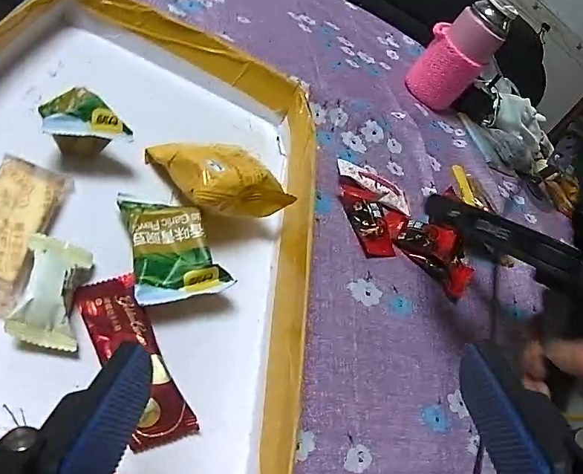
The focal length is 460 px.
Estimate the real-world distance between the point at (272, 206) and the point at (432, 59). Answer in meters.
Roughly 0.406 m.

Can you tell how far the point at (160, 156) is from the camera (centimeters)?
That's 26.7 cm.

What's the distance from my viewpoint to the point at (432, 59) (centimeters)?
Depth: 55.2 cm.

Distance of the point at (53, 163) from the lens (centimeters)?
Around 23.7 cm.

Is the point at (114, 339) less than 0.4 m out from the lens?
yes

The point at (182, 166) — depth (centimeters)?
25.6 cm or so.

